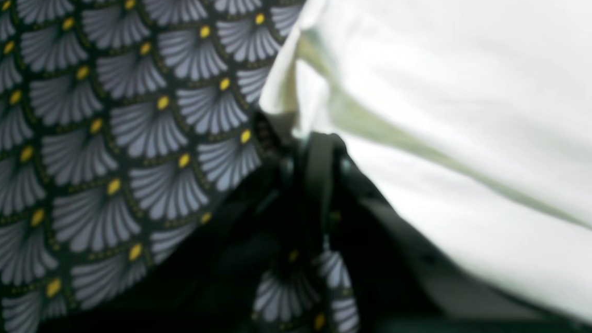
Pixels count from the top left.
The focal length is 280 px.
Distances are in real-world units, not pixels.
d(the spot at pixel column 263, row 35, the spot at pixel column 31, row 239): 12.9 cm
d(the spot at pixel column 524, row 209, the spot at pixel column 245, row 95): 13.7 cm
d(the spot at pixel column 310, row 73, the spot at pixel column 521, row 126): 10.4 cm
